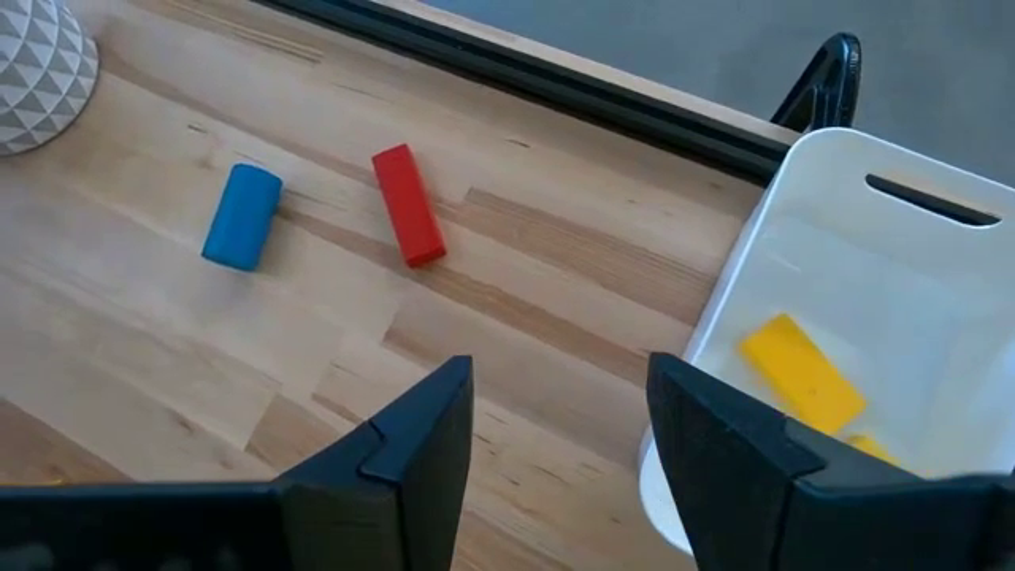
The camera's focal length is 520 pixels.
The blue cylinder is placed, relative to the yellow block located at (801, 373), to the left in this shot.
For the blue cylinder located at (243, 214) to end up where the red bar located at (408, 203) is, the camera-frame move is 0.10 metres right, 0.01 metres up and 0.00 metres forward.
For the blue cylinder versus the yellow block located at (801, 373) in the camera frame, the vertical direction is up.
